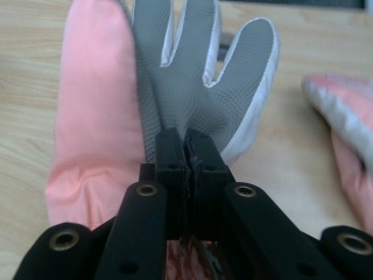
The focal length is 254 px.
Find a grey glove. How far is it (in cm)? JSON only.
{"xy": [200, 82], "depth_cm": 12.6}
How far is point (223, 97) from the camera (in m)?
0.123
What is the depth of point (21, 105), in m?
0.272
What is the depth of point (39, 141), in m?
0.246
